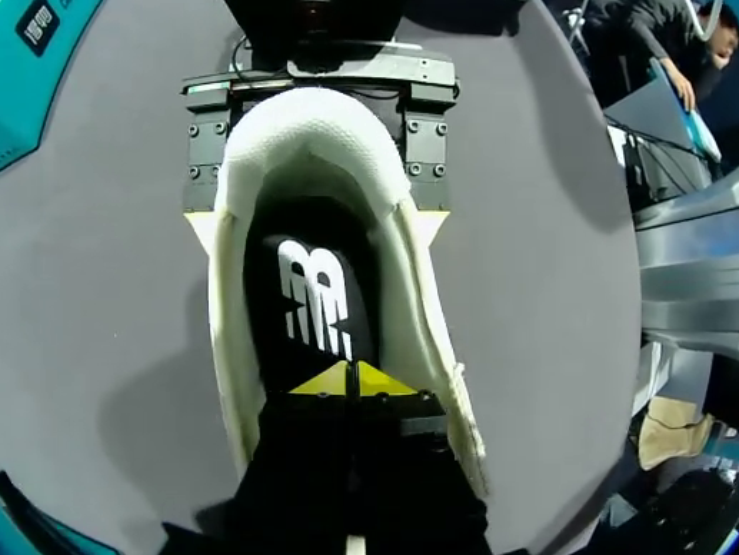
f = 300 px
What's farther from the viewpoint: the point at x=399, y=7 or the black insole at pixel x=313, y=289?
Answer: The black insole at pixel x=313, y=289.
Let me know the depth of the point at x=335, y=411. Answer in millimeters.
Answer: Around 80 mm.
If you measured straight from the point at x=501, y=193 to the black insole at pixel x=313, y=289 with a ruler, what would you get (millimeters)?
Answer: Around 157 mm.
